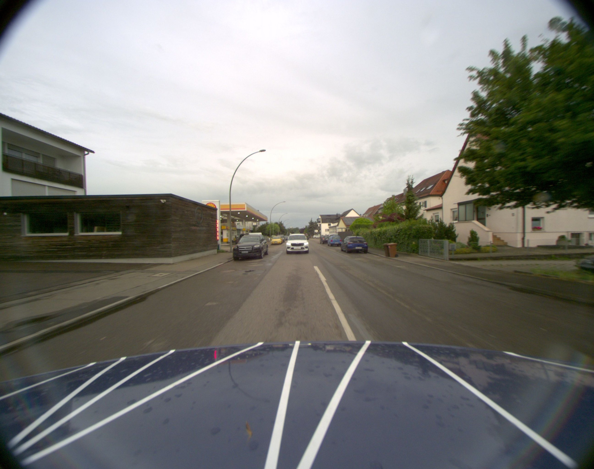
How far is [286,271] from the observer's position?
9.51 metres

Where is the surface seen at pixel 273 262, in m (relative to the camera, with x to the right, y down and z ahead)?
(-1.49, 1.56, 12.64)

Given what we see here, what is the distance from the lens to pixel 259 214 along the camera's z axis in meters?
37.8

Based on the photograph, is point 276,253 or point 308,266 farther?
point 276,253

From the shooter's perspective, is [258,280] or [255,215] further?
[255,215]

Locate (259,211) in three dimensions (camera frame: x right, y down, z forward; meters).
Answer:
(-7.14, -4.58, 38.37)

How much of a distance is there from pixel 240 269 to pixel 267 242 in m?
6.76

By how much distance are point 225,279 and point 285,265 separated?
3.68m

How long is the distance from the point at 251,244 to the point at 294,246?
12.9 feet

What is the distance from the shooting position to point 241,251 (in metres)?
13.3

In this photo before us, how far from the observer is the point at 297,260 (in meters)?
13.4

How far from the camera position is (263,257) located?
1456cm

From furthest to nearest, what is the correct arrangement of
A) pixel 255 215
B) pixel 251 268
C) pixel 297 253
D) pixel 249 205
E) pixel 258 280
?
pixel 255 215 > pixel 249 205 > pixel 297 253 > pixel 251 268 > pixel 258 280

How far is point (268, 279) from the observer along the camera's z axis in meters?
7.95

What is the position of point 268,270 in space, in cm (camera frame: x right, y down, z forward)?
(-141, 162, 995)

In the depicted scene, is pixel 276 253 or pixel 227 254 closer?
pixel 227 254

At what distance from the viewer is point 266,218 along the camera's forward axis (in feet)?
156

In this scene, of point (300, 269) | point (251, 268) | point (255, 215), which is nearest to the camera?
point (300, 269)

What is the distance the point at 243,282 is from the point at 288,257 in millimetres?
7451

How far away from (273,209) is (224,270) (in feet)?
140

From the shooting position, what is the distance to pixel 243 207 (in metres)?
27.9

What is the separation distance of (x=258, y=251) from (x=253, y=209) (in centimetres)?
1964

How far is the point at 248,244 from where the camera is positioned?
1411 centimetres
